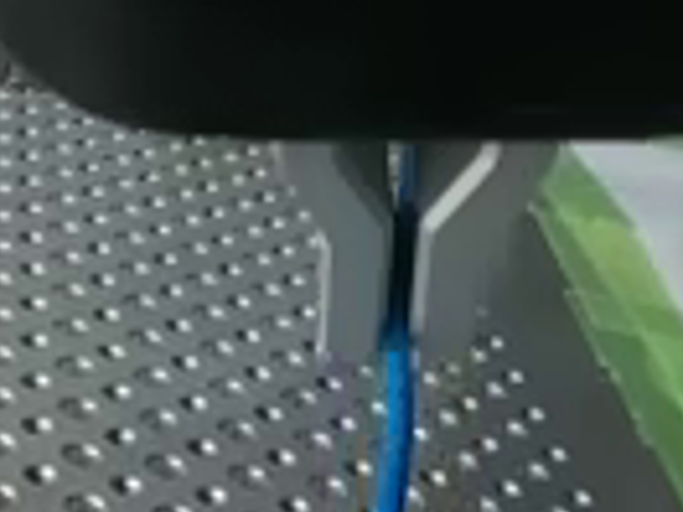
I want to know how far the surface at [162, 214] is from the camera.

49.2 centimeters

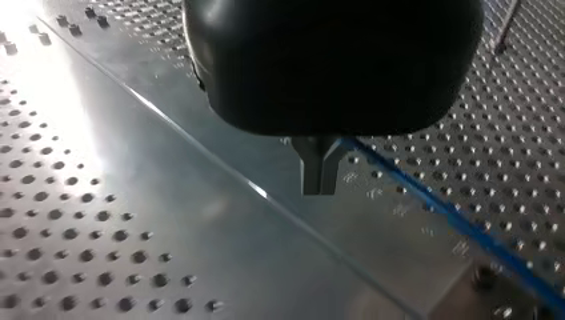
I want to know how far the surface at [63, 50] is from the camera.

38.3 centimeters

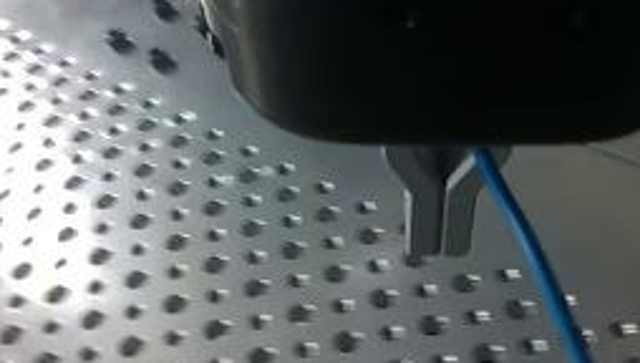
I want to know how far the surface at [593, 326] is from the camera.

23.1 centimeters

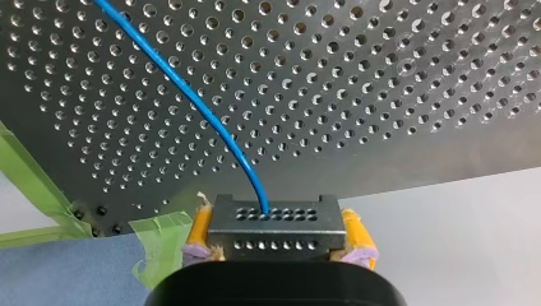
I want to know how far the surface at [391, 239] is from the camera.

44.5 centimeters

